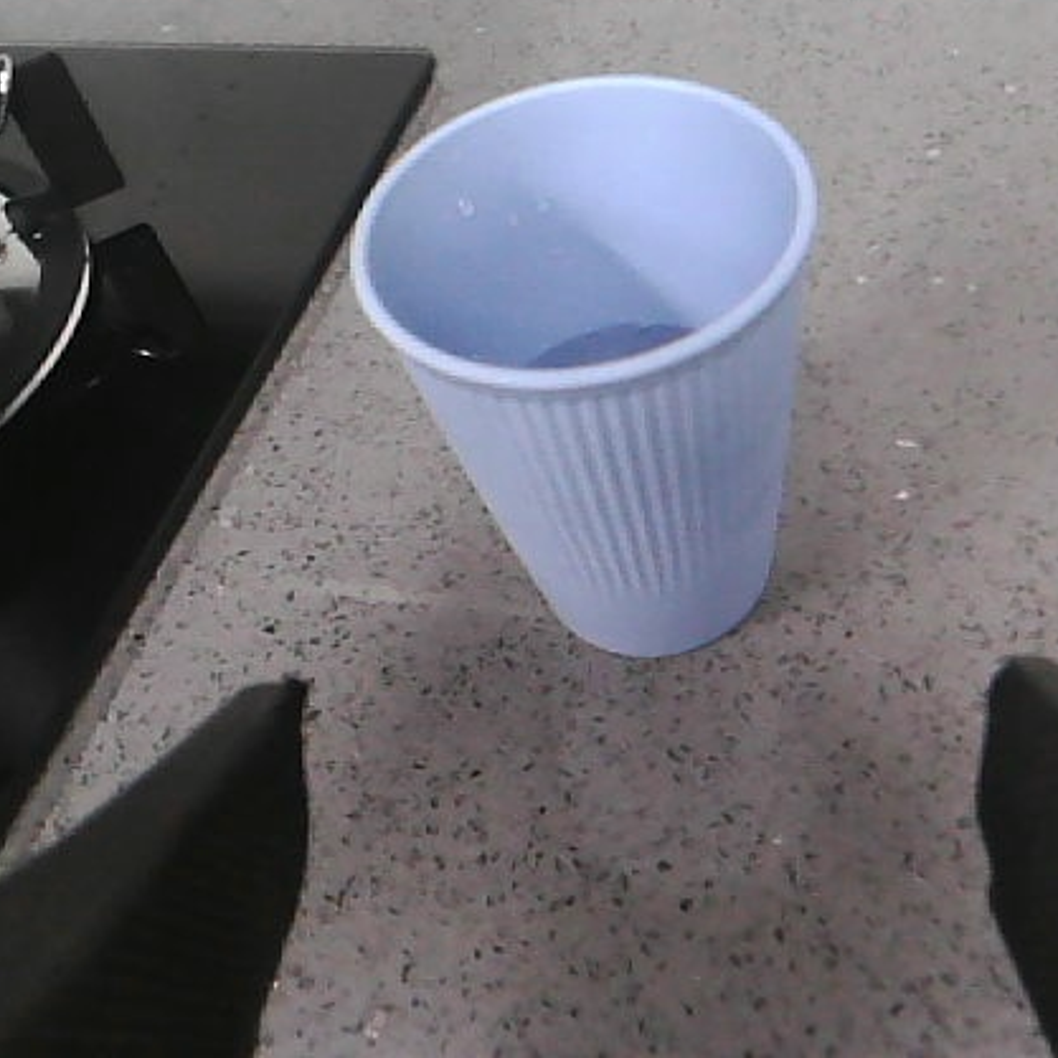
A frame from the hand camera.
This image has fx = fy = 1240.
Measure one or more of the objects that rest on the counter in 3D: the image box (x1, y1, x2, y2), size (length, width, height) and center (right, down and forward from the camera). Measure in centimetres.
light blue plastic cup: [350, 76, 817, 657], [7.8, 7.7, 10.6], [2.0, -2.3, 25.5] cm

